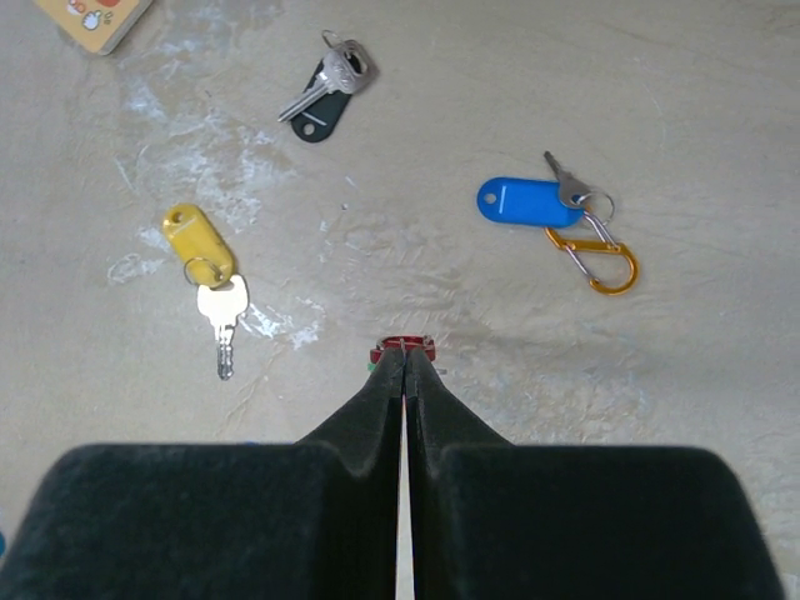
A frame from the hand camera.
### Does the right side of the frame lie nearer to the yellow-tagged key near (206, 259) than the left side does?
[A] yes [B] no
B

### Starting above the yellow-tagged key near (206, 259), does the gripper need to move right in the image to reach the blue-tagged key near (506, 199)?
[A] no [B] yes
B

